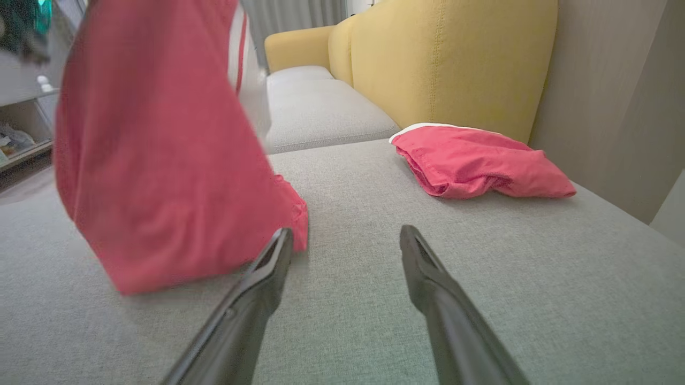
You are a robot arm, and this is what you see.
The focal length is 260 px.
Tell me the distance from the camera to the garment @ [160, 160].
189 mm.
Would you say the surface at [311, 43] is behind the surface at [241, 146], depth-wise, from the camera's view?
Yes.
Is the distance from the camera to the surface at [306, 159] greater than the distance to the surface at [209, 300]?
Yes.
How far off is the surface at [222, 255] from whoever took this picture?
209 mm.
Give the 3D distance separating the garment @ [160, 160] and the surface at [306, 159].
254 mm.
